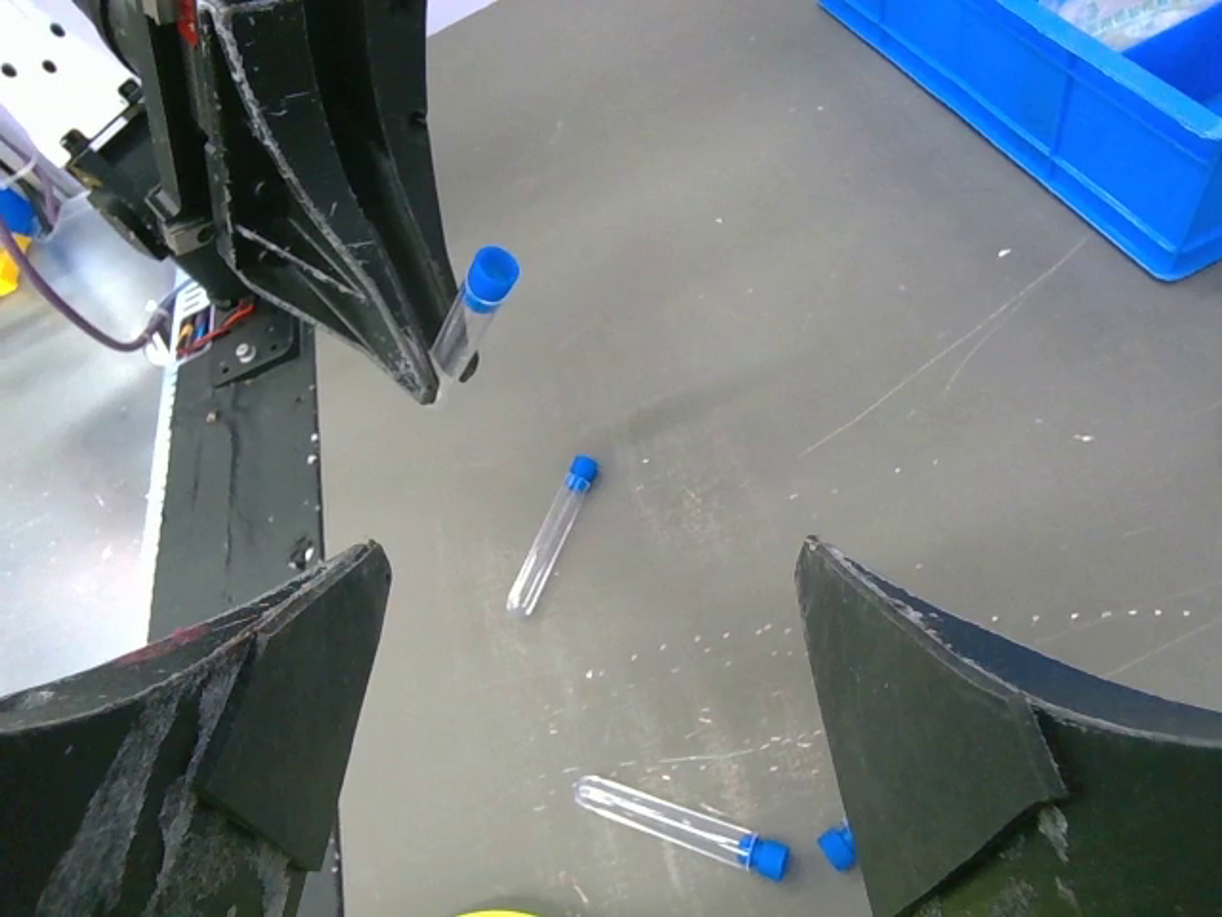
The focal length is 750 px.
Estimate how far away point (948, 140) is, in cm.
42.9
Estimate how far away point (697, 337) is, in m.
0.417
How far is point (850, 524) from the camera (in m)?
0.335
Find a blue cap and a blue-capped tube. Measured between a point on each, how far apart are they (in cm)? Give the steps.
Blue cap: at (493, 272), depth ≈ 20.1 cm
Blue-capped tube: at (558, 524), depth ≈ 38.3 cm
Difference in the image plane ≈ 8.2 cm
Depth difference = 38.3 - 20.1 = 18.2 cm
Straight-line distance = sqrt(difference in the image plane^2 + depth difference^2) = sqrt(8.2^2 + 18.2^2) = 20.0 cm
